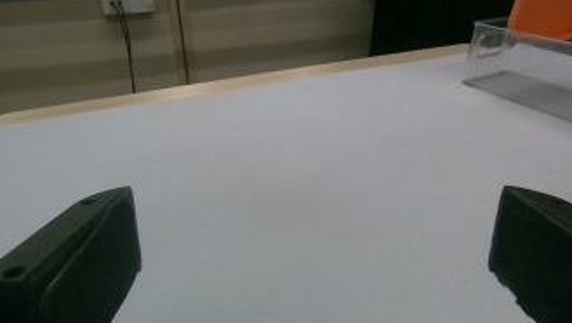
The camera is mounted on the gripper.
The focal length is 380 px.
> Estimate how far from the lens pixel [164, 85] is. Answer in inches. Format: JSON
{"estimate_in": 60.1}
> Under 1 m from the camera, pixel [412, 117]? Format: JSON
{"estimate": true}
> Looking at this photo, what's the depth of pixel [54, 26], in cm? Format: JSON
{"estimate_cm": 123.8}
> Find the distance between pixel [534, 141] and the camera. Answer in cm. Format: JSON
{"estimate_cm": 35.4}
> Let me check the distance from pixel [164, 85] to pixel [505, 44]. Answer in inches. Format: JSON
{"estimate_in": 52.5}
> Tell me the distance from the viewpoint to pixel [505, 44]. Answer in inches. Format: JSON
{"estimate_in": 16.9}
